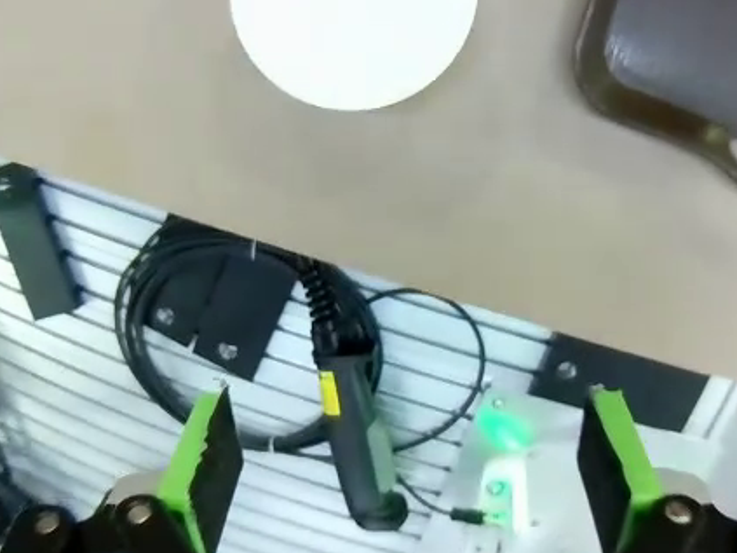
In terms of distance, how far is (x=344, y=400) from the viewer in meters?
0.500

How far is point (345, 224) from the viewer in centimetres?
34.7

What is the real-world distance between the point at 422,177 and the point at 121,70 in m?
0.184

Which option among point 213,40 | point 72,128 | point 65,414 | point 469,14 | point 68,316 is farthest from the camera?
point 65,414

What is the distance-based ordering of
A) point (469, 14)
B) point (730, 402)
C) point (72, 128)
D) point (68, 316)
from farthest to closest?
1. point (68, 316)
2. point (730, 402)
3. point (72, 128)
4. point (469, 14)

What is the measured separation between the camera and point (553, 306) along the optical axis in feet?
1.143

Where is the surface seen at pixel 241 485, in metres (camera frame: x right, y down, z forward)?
(-0.127, 0.208, 0.600)

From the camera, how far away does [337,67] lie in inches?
10.66

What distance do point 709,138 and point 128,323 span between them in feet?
1.555

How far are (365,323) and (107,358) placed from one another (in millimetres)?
258

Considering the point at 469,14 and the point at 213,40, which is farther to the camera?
the point at 213,40

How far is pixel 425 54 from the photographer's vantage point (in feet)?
0.867

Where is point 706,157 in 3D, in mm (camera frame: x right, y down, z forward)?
(171, -58, 285)

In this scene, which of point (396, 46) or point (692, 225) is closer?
point (396, 46)

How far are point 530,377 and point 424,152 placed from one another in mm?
270

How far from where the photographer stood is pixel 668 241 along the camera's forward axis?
328 millimetres

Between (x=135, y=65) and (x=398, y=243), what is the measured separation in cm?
18.2

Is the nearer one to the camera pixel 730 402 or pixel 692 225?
pixel 692 225

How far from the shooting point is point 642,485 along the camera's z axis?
0.099 metres

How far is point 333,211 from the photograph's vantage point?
1.132ft

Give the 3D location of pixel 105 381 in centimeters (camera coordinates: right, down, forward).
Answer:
(-25.7, 10.5, 58.0)

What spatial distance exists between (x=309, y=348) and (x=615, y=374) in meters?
0.263

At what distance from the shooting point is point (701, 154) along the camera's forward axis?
0.285 metres
